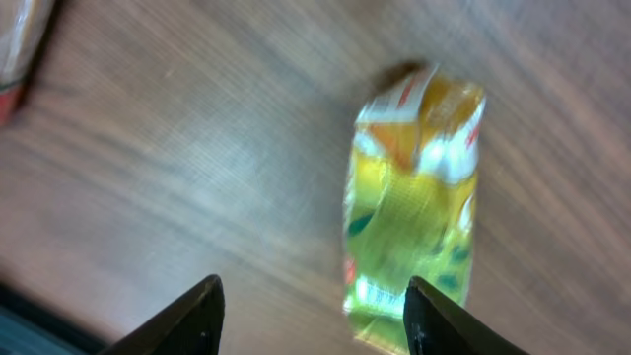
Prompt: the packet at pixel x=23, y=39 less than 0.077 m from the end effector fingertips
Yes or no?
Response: No

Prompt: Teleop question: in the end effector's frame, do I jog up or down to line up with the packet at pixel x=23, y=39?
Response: Up

